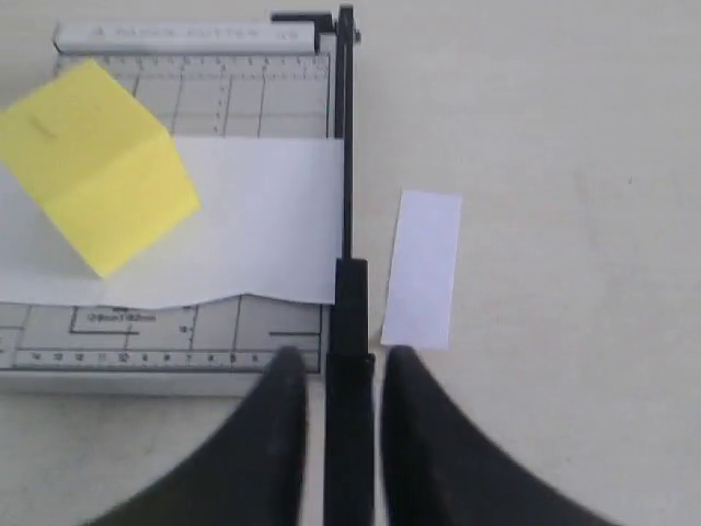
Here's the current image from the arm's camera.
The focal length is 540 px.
Query: I'd like the distance from the camera to the surface at 516,185.
Result: 0.337 meters.
Query: What distance is the surface at 239,302 from the camera at?
Result: 0.261 meters.
Query: Looking at this photo, would you say the surface at 248,351 is nearer to the camera than the surface at 598,272?
Result: Yes.
Query: Pick the farther one: the surface at 367,376 or the surface at 428,55.
Result: The surface at 428,55.
